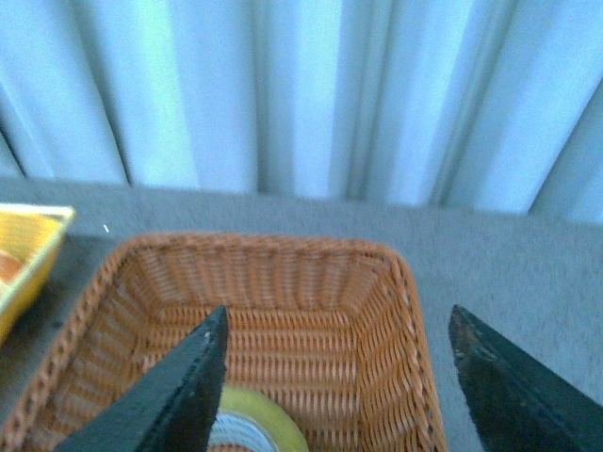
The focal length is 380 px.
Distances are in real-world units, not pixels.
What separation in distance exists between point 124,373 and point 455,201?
0.43 meters

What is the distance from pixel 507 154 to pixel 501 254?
11.6 centimetres

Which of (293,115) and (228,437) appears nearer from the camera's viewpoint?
(228,437)

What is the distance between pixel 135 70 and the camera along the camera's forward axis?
0.39m

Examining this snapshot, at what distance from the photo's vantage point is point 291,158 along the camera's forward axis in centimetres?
45.9

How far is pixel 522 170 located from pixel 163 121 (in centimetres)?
41.2

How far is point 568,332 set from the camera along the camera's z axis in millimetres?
333

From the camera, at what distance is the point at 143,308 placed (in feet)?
1.00

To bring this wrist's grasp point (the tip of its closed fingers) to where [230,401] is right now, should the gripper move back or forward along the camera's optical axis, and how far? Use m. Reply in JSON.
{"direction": "forward", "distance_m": 0.115}

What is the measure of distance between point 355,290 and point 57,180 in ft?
1.36

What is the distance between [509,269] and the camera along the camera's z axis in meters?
0.39

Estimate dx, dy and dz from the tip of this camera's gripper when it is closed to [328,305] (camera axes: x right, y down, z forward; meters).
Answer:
(0.015, 0.043, 0.227)

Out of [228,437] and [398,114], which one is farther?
[398,114]

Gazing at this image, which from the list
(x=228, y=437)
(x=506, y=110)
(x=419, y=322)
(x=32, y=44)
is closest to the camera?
(x=228, y=437)

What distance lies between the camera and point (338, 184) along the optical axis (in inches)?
18.42

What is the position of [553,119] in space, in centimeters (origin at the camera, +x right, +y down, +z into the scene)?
(25.8, -11.5, 38.2)

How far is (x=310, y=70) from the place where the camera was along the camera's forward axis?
37.4 cm

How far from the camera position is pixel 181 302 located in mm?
326

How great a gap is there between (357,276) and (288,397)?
0.360 ft

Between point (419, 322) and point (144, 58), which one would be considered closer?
point (419, 322)

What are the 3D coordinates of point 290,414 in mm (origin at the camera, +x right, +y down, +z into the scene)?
(-8, 128, 259)

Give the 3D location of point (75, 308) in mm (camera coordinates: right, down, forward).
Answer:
(-156, 54, 256)

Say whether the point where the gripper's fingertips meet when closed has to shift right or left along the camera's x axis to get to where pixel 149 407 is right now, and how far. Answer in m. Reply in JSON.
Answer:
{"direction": "left", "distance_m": 0.033}

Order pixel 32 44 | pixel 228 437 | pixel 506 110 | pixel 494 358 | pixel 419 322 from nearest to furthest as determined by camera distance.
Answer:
pixel 494 358, pixel 228 437, pixel 419 322, pixel 32 44, pixel 506 110

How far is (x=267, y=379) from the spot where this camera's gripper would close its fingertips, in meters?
0.20

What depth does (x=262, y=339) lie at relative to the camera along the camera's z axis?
0.994 ft

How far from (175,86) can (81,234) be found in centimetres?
19.0
